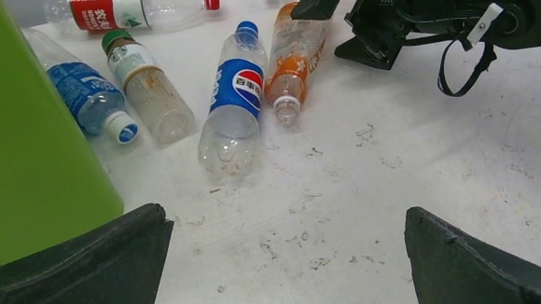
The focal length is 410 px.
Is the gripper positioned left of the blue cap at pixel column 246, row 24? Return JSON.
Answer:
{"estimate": false}
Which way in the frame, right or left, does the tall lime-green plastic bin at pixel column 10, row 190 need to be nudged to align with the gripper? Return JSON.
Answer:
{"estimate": "right"}
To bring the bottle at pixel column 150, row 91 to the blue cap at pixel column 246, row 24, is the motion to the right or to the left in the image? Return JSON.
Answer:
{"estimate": "right"}
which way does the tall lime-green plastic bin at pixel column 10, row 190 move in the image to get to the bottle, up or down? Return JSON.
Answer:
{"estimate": "up"}
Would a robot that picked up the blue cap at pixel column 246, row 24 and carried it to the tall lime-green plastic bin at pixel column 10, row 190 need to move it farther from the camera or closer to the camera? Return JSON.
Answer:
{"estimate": "closer"}
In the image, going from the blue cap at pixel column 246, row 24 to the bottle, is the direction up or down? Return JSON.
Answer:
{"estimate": "down"}
